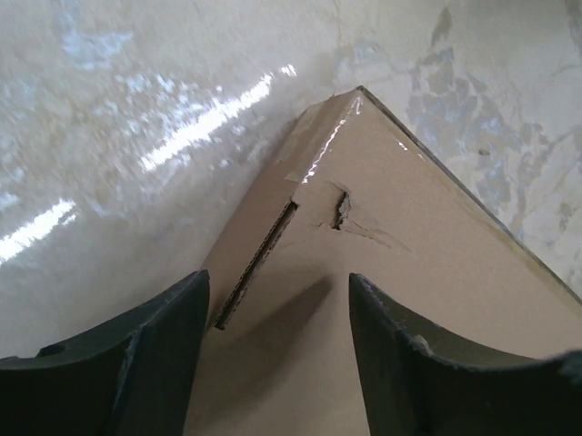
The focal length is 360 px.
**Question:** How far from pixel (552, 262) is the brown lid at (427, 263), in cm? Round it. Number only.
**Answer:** 24

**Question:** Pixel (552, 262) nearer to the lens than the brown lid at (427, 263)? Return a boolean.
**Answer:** false

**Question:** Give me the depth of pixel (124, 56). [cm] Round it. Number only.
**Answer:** 18

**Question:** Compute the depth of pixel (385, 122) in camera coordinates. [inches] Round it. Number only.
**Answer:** 6

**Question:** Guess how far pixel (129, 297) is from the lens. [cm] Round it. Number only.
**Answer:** 18

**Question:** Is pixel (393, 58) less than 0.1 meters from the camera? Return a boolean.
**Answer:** false

